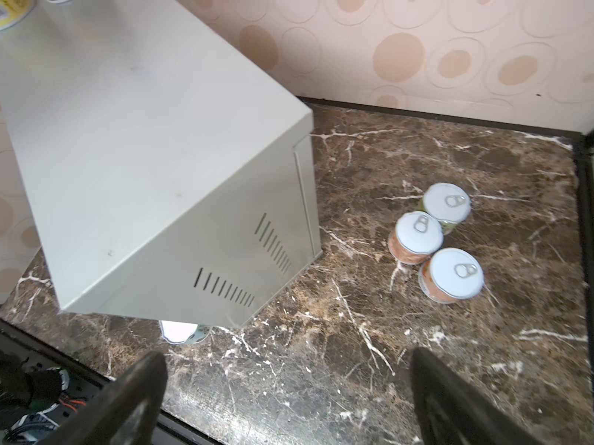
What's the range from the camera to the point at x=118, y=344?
That's 48.7 centimetres.
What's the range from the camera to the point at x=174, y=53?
That's 23.4 centimetres.
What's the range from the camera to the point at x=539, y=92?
That's 52.1 centimetres.
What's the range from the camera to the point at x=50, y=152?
That's 20.5 centimetres.
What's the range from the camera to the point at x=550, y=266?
That's 45.1 centimetres.
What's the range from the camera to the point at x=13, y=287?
That's 61.2 centimetres.
